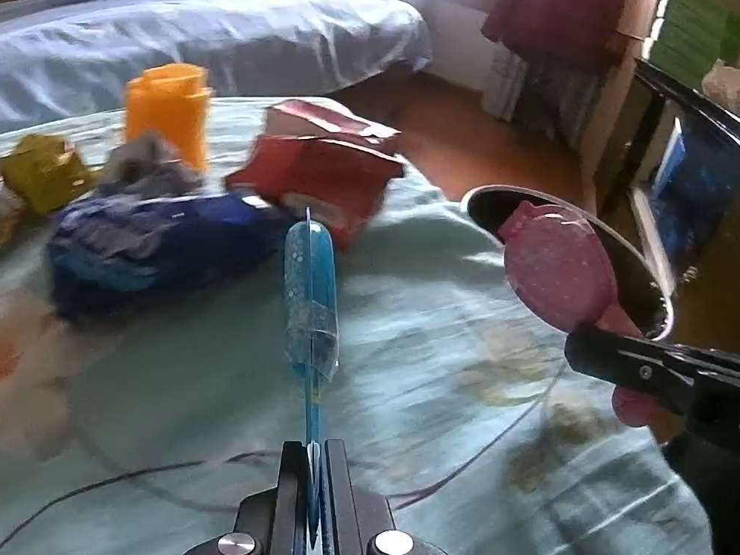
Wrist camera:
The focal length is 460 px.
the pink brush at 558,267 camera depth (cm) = 16.7
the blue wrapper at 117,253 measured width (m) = 0.041
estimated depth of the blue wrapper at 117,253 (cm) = 16.7
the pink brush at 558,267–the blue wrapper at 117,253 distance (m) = 0.178
